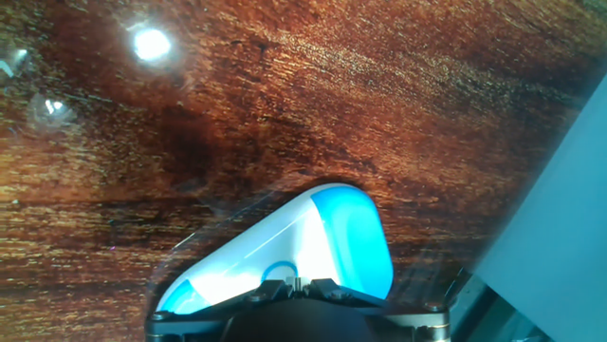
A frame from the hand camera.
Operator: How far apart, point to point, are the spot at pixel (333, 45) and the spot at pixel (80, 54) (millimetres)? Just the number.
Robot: 130
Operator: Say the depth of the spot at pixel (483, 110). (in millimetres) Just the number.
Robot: 347
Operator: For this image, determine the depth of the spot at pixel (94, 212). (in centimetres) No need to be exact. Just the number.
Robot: 22
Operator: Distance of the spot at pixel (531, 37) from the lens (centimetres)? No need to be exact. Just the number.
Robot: 34
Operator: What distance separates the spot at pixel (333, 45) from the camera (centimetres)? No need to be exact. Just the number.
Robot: 25
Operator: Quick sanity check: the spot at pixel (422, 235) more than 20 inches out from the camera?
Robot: No
